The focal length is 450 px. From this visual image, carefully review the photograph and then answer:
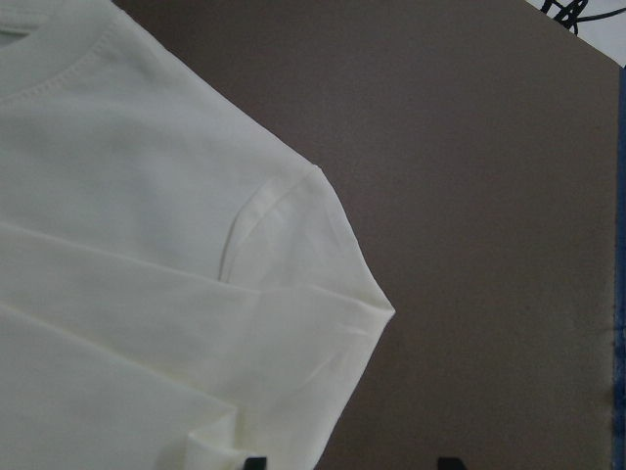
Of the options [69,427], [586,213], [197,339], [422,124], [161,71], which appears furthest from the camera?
[586,213]

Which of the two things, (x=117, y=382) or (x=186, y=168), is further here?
(x=186, y=168)

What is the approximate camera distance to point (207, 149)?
20.9cm

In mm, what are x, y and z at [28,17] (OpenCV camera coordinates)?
(-123, -93, 194)

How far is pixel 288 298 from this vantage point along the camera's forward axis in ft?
0.672

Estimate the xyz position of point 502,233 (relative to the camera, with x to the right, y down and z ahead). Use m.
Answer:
(0.112, 0.000, 0.271)

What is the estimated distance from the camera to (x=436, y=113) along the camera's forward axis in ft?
0.907

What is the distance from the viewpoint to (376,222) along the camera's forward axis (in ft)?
0.778

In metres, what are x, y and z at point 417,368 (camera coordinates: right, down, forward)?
(0.051, 0.067, 0.223)

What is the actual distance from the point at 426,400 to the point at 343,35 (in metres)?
0.205

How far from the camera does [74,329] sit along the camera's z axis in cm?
16.8

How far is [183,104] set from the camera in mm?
210

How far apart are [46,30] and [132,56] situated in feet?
0.116

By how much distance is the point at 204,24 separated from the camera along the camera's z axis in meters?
0.229

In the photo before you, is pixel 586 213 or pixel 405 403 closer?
pixel 405 403

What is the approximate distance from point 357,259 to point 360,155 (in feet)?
0.195

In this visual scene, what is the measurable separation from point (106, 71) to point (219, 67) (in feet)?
0.174

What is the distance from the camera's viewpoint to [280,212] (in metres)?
0.215

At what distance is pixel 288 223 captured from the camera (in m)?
0.215

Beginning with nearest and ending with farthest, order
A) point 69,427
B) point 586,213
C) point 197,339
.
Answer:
point 69,427
point 197,339
point 586,213

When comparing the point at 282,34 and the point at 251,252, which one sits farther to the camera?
the point at 282,34

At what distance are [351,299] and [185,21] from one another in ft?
0.525

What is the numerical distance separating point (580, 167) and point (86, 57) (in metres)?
0.312
